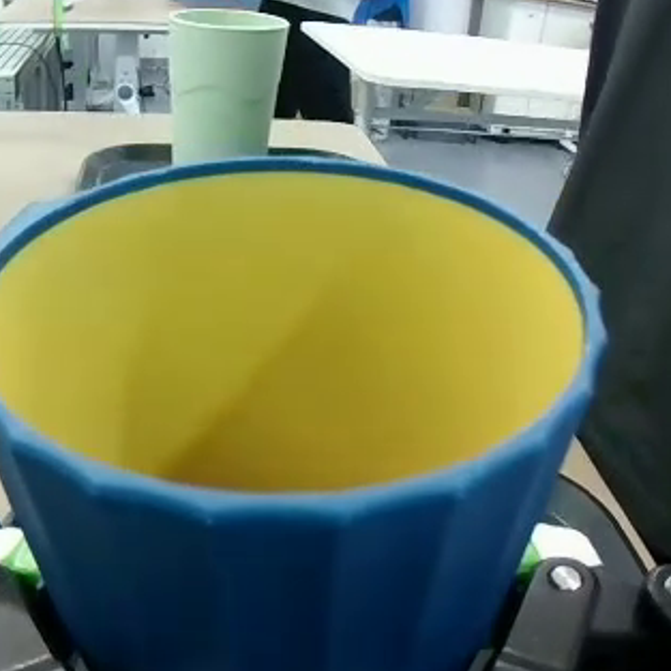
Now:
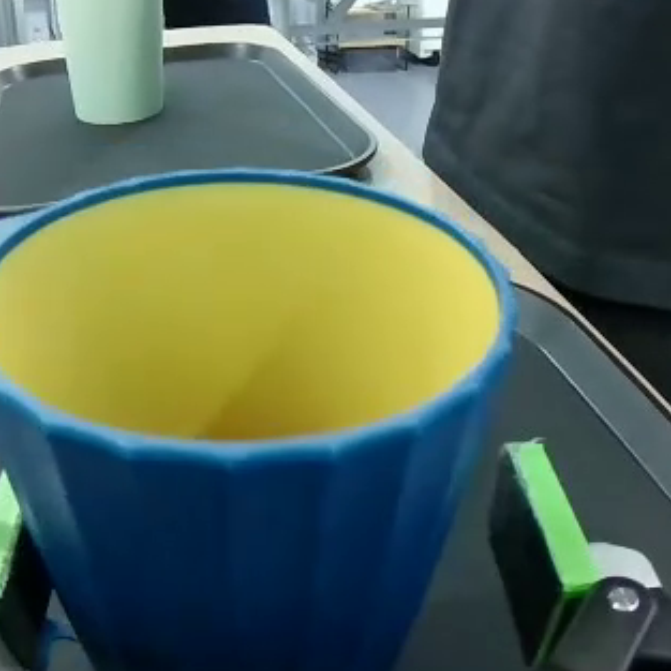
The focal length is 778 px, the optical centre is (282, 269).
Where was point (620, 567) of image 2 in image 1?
on the gripper
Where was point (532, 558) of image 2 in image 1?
on the gripper
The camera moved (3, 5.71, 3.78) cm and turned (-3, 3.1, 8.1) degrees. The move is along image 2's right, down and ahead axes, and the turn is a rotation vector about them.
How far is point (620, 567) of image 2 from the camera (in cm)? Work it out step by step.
Same point in image 1: it moves with the camera, so can't triangulate
Estimated depth ≈ 9.9 cm
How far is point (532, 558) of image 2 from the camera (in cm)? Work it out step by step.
Same point in image 1: it moves with the camera, so can't triangulate
Estimated depth ≈ 11.0 cm
